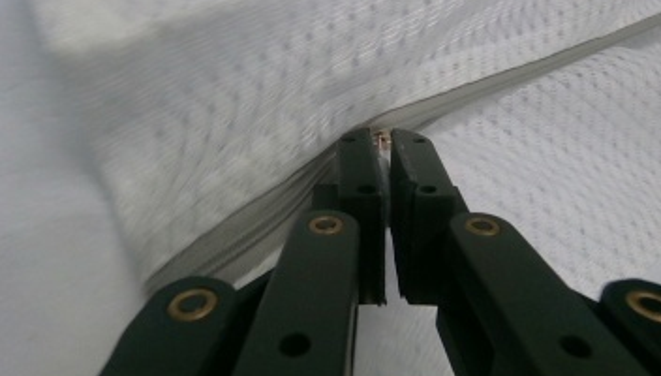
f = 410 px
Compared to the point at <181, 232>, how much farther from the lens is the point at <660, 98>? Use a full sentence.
The distance from the camera to the point at <660, 98> exceeds that to the point at <181, 232> by 78 millimeters.
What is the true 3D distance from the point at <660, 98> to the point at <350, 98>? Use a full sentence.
Measured point to point, the point at <660, 98> and the point at <350, 98> are 154 millimeters apart.
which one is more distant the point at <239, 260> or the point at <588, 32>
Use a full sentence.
When the point at <239, 260> and the point at <588, 32> are compared by camera distance, the farther is the point at <588, 32>.
